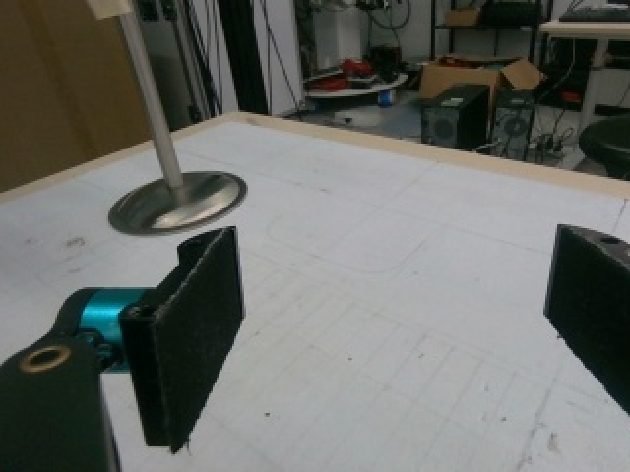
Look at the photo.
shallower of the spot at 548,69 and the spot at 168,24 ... the spot at 168,24
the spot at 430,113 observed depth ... 1.7 meters
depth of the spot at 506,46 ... 3.0 meters
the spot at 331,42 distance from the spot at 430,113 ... 1.7 meters
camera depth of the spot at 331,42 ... 3.1 meters
